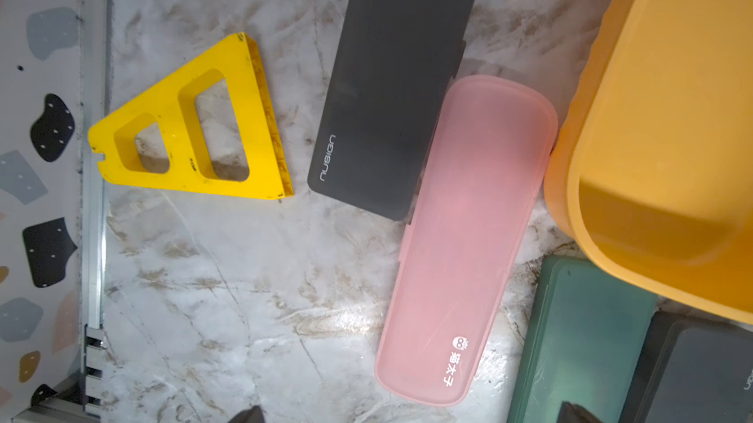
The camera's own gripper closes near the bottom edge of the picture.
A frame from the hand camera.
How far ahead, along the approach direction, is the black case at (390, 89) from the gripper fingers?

Close to 139 millimetres.

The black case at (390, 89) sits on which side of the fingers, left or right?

That's left.

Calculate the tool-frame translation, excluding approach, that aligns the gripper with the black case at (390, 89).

Go 13 millimetres to the left and 87 millimetres up.

